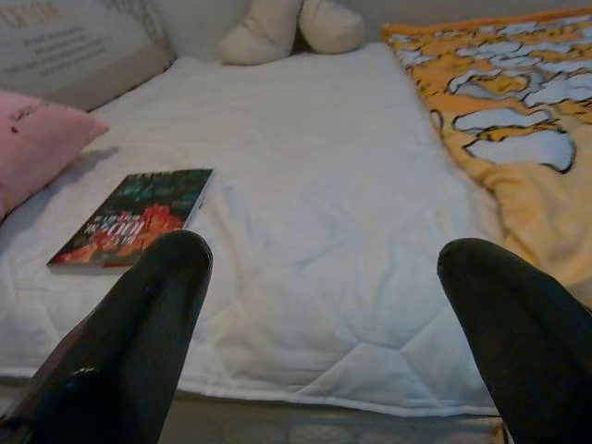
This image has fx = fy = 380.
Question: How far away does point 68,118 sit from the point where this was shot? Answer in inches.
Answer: Approximately 23.3 inches.

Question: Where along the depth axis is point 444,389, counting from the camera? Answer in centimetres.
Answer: Approximately 33.4 centimetres.

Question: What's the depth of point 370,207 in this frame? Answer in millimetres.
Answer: Approximately 457 millimetres.

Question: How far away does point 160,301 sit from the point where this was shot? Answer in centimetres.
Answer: Approximately 7.0 centimetres.

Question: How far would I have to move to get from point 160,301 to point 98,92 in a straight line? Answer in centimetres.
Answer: Approximately 105.9 centimetres.

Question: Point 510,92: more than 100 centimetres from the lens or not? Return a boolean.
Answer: False

